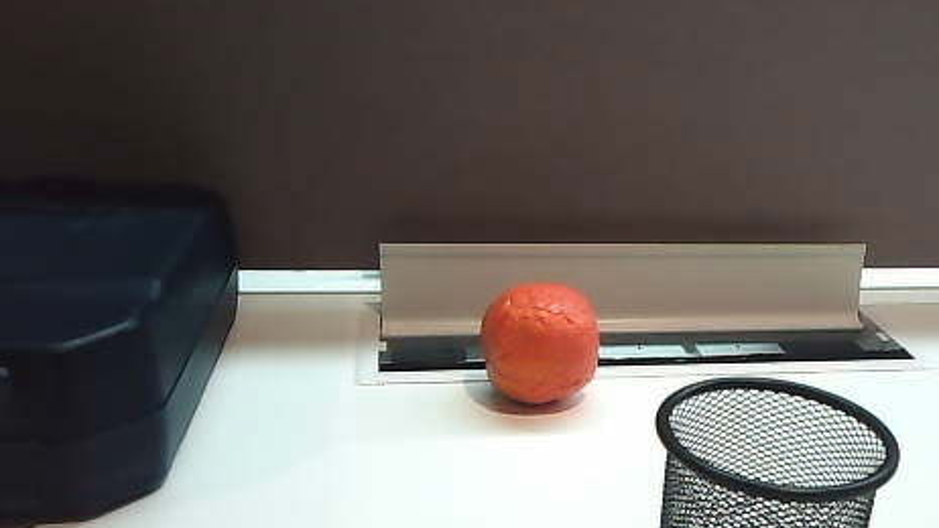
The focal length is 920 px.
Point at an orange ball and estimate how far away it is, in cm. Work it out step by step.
Location: (539, 334)
Edge pixels: (539, 283), (539, 403)
Size in pixels = 403 - 283 = 120 px
Actual size ~ 7.0 cm
Depth = focal length * actual size / size in pixels = 920 * 7.0 / 120 = 53.7 cm
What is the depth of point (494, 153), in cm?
65.9
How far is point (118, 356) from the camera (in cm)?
41.0
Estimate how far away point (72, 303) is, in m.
0.420
